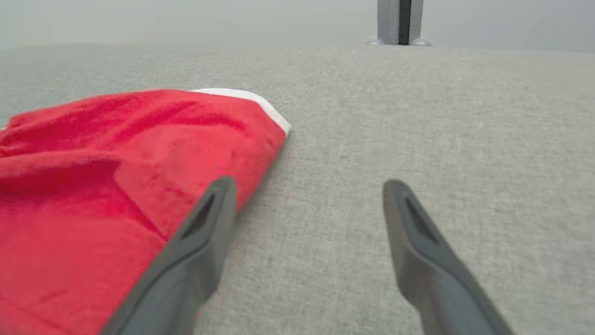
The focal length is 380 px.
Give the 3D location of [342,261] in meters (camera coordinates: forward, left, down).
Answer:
(0.162, -0.019, 0.040)

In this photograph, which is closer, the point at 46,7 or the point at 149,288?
the point at 149,288

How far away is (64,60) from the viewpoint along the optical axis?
0.440 meters

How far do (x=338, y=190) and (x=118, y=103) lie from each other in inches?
5.02

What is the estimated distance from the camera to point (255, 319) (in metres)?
0.149

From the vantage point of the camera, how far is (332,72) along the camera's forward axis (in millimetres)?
306

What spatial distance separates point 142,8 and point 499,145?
75.3 cm

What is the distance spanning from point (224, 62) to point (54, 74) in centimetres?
19.2

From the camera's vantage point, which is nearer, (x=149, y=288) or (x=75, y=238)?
(x=149, y=288)

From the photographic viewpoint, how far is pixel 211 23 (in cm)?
72.5

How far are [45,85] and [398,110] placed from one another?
1.127ft

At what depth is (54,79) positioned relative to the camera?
0.384 meters

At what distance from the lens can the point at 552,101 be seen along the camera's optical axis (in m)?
0.234

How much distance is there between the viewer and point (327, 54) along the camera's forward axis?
35.2cm

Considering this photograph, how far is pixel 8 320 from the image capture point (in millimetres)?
133

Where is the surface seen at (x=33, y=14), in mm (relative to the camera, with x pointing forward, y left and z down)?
(860, 597, -345)

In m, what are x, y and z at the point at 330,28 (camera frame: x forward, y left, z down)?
(0.659, -0.058, -0.243)

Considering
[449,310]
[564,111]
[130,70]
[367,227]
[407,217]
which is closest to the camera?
[449,310]

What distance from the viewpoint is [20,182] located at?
6.22 inches

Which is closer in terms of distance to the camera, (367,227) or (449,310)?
(449,310)

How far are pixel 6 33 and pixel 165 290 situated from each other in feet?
3.780

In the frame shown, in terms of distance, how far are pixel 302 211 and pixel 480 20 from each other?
0.540 metres

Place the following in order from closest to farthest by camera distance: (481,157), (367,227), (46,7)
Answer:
(367,227) < (481,157) < (46,7)
